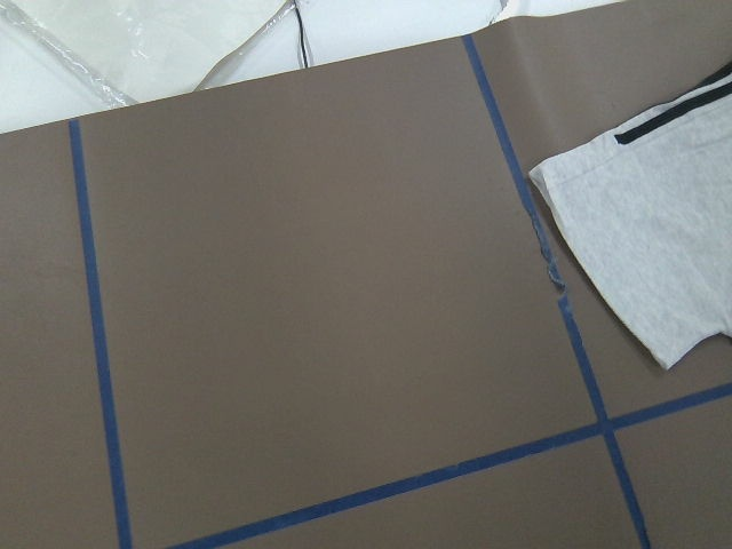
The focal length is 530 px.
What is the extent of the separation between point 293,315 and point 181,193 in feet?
0.52

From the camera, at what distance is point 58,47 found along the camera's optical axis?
2.069 feet

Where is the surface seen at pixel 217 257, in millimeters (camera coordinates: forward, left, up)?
(483, 135, 18)

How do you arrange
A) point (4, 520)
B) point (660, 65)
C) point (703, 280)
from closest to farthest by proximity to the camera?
1. point (4, 520)
2. point (703, 280)
3. point (660, 65)

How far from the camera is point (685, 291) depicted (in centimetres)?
48.7

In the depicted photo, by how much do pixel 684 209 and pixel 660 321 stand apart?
0.12 metres

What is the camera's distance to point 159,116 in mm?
519

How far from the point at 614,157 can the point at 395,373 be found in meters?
0.30

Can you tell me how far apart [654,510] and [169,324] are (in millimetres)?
438

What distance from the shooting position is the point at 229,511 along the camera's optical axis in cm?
42.7

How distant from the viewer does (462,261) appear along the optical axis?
1.605 ft

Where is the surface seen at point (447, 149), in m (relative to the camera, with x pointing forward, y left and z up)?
(0.519, -0.079, 0.125)

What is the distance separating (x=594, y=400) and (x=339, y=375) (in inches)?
8.71

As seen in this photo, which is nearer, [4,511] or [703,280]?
[4,511]

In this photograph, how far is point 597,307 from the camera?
0.48 meters

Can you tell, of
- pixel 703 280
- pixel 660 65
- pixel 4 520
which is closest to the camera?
pixel 4 520

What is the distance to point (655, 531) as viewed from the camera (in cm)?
43.2

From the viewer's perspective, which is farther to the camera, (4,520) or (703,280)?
(703,280)

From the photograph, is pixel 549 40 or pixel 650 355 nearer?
pixel 650 355

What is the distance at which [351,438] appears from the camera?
445 mm

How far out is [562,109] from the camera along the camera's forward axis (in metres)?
0.54

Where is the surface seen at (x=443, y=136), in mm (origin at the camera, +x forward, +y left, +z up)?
(523, -75, 138)

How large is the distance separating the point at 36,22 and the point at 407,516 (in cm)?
69.1
